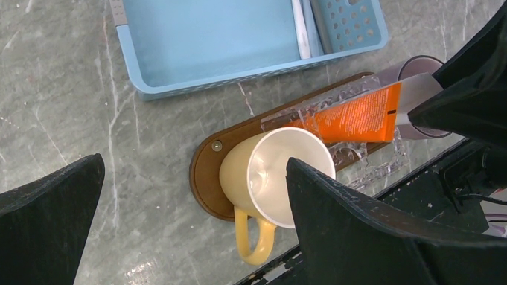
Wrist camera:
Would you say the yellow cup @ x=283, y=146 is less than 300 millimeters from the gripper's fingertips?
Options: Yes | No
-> Yes
